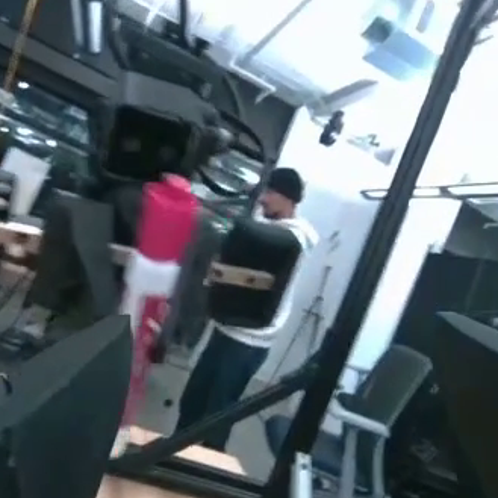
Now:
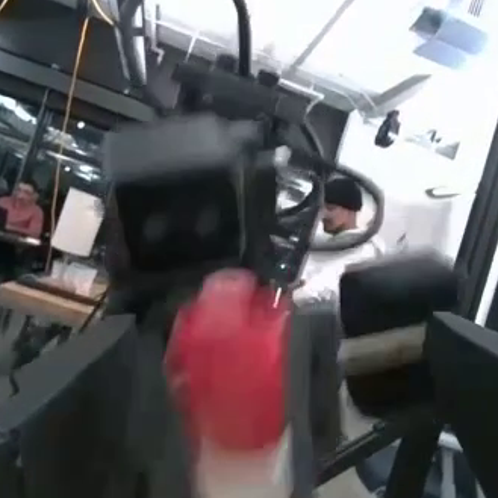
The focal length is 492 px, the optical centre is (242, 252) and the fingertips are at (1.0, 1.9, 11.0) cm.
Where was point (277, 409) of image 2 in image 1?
[182, 249]
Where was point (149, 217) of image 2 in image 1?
[125, 137]
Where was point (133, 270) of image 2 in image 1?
[105, 169]
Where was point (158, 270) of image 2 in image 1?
[121, 174]
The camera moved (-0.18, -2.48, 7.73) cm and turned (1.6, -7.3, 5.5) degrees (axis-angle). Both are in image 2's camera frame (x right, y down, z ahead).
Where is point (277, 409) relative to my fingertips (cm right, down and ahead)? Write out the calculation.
Match in image 1: (182, 249)
Lens distortion: small
Without the rotation = (182, 249) rotated by (-1.6, 7.3, -5.5) degrees = (246, 265)
Shift in y = 265 - 409 = -144 px
Pixels from centre = 265 - 252 = 13 px
Depth = (focal length × move down - pixels from centre × move ahead) / shift = (492 × (-2.48) - 13 × 7.73) / (-144) = (-1220.16 - 100.49) / (-144) = -1320.65 / (-144) = 9.2 cm
Right of the camera = (x - centre x) × depth / focal length = (277 - 242) × 9.2 / 492 = 0.7 cm
Down from the camera = (y - centre y) × depth / focal length = (409 - 252) × 9.2 / 492 = 2.9 cm
Offset = (right, down, depth) - fingertips = (0.7, 2.9, 9.2) - (1.0, 1.9, 11.0) = (-0.3, 1.0, -1.8) cm
If I closed now, would that point be between the fingertips? yes
